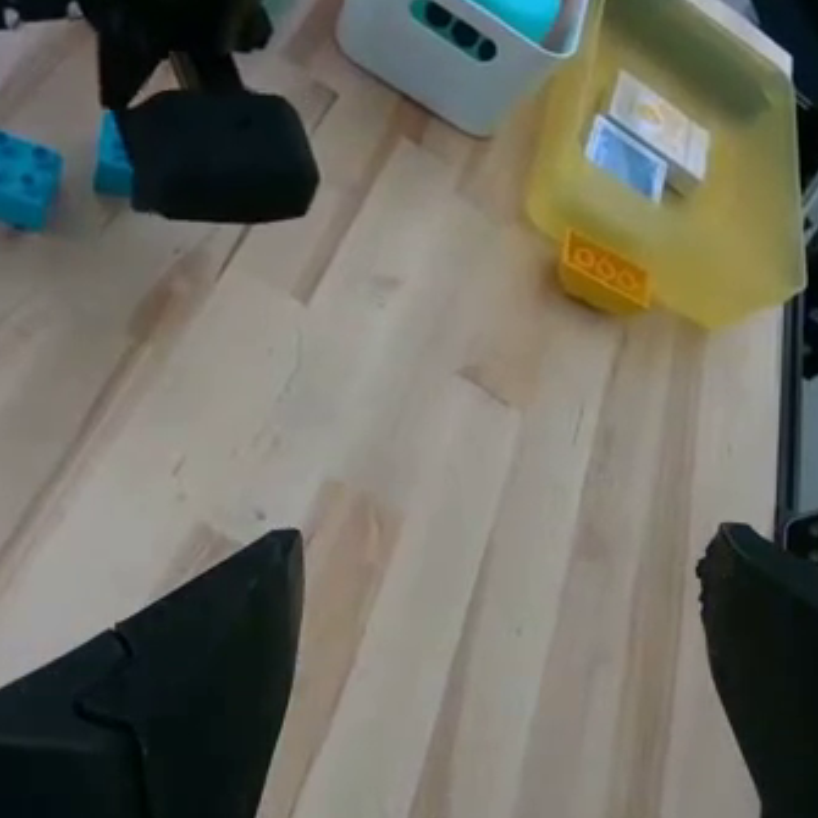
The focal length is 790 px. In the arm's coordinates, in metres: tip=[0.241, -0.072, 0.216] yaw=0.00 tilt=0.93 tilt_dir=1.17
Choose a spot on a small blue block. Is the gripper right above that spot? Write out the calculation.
Small blue block: pixel (13, 169)
Spot straight below the gripper: (168, 729)
Error right in the picture: about -0.102 m
Error up in the picture: about 0.218 m
Picture right, in the arm's axes = (cos(yaw), sin(yaw)) = (cos(0.00), sin(0.00)) = (1.000, 0.000)
Picture up, in the arm's axes = (-sin(yaw), cos(yaw)) = (0.000, 1.000)
Move = error right * picture right + error up * picture up = -0.102 * (1.000, 0.000) + 0.218 * (0.000, 1.000) = (-0.102, 0.218) m
Goal = tip + move = (0.241, -0.072) + (-0.102, 0.218) = (0.139, 0.146) m
Distance to move = sqrt((-0.102)^2 + 0.218^2) = 0.241 m
Lined up (within 0.02 m)? 0.241 >= 0.02, so no
